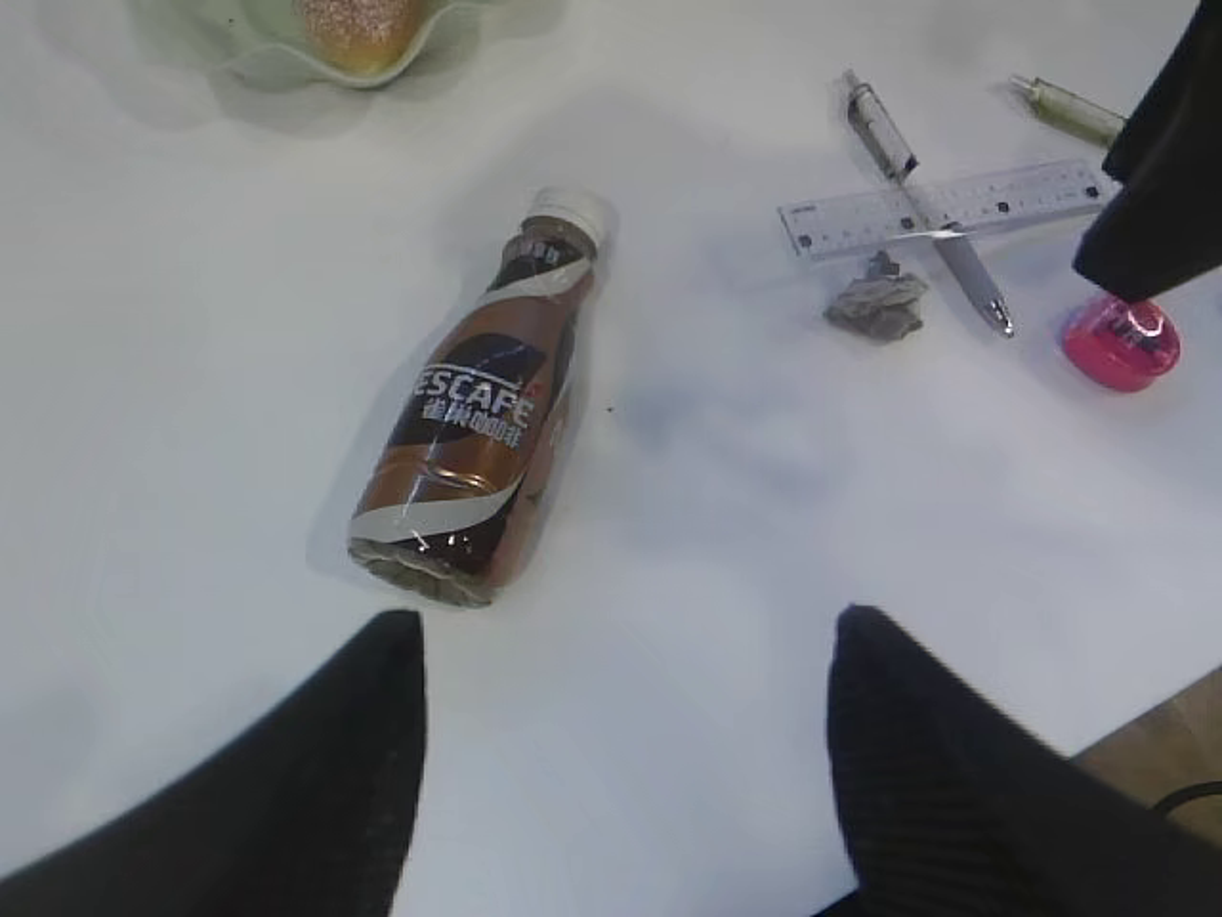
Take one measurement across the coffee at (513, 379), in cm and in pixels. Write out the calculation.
True span ≈ 16.8 cm
Opposite edges: (414, 590), (598, 200)
Apparent span = sqrt((598 - 414)^2 + (590 - 200)^2) = 431 px
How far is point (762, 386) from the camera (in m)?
0.390
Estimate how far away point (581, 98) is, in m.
0.442
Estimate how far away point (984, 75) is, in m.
0.459
